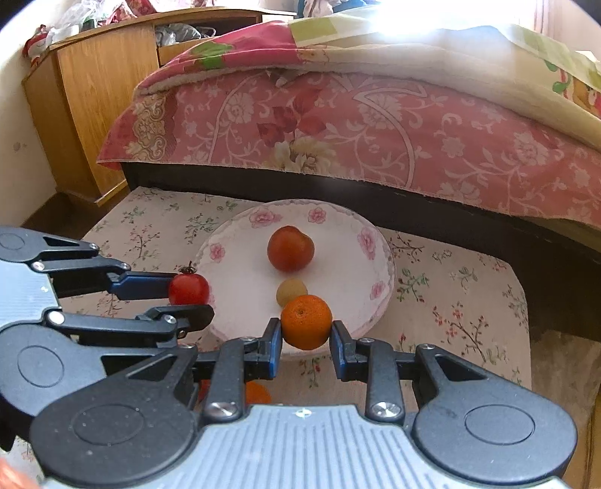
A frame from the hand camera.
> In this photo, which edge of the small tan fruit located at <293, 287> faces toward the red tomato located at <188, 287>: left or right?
Left.
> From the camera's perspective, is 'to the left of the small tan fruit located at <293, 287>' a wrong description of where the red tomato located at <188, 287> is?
No.
